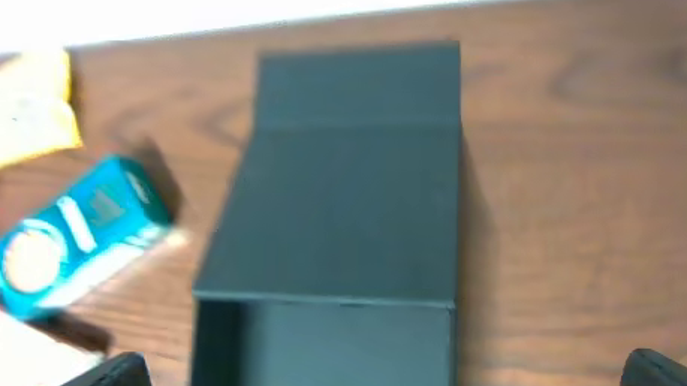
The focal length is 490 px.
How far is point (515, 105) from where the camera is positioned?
42.3cm

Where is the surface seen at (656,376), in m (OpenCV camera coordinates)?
(0.053, 0.031, 0.077)

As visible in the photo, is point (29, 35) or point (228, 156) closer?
point (228, 156)

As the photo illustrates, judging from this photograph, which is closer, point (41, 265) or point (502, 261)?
point (502, 261)

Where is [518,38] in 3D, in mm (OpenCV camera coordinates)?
(160, -141, 436)

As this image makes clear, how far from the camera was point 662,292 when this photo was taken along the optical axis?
36.0 centimetres

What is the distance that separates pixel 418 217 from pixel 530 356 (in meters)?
0.146

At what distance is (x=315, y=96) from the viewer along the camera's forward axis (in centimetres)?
47.4

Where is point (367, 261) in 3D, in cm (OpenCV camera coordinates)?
(1.8, 5.1, 35.9)

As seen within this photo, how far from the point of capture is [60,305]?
48.4 cm

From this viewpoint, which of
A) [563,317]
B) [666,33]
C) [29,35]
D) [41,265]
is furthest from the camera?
[29,35]

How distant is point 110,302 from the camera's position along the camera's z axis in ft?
1.600

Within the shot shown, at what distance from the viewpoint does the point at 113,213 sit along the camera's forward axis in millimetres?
456

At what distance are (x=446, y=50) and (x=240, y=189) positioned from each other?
0.227 meters

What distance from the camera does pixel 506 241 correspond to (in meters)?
0.400

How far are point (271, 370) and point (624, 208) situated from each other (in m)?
0.330

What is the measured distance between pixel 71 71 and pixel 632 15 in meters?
0.575

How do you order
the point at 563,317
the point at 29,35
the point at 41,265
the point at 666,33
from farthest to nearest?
the point at 29,35 → the point at 41,265 → the point at 666,33 → the point at 563,317

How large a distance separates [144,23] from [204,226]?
236 mm

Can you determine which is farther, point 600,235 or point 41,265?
point 41,265

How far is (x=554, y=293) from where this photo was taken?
381 mm

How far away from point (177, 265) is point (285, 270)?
6.21 inches

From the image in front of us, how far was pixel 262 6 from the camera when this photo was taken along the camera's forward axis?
501mm
